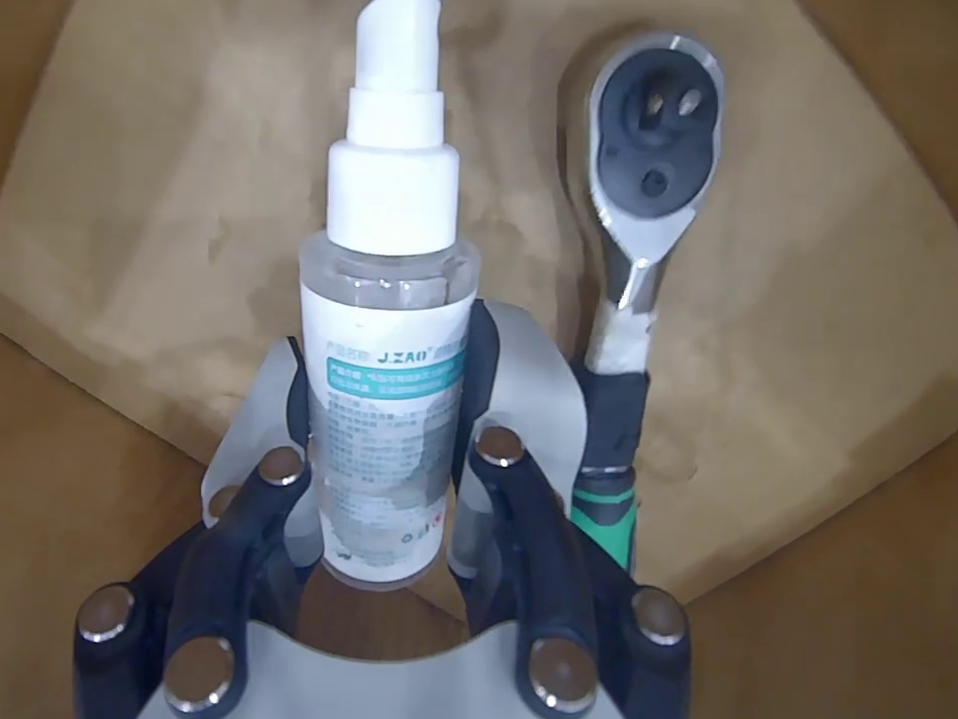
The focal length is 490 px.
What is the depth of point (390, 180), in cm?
8.6
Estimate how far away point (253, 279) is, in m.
0.150
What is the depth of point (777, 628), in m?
0.165
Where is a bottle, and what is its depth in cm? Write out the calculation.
Position in the image: (390, 280)
Edges: (300, 275), (473, 299)
Size in pixels = √((473 − 300)² + (299 − 275)²) = 175 px
Actual size ≈ 3.5 cm
Depth = focal length × actual size / size in pixels = 490 × 3.5 / 175 = 9.8 cm
